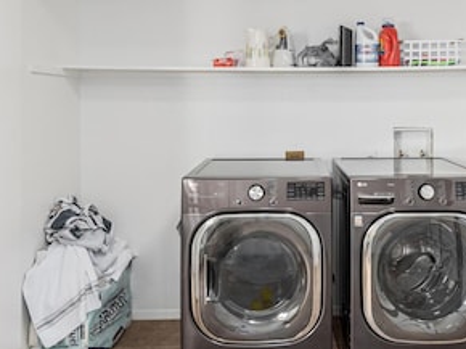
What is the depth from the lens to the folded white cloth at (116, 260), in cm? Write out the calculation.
Opposite edges: (98, 282), (134, 251)
Physical span parallel to the image plane ≈ 24.6 cm
Span in pixels = √((134 − 98)² + (282 − 251)²) = 48 px
Focal length ≈ 530 px
Distance from the camera = focal length × physical span ÷ span in pixels = 530 × 24.6 ÷ 48 = 271.6 cm
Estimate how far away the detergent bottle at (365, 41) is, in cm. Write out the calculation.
Opposite edges: (364, 21), (364, 67)
Physical span parallel to the image plane ≈ 25.7 cm
Span in pixels = 67 − 21 = 46 px
Distance from the camera = focal length × physical span ÷ span in pixels = 530 × 25.7 ÷ 46 = 296.1 cm
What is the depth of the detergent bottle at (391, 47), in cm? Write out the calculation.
Opposite edges: (389, 21), (389, 67)
Physical span parallel to the image plane ≈ 25.7 cm
Span in pixels = 67 − 21 = 46 px
Distance from the camera = focal length × physical span ÷ span in pixels = 530 × 25.7 ÷ 46 = 296.1 cm
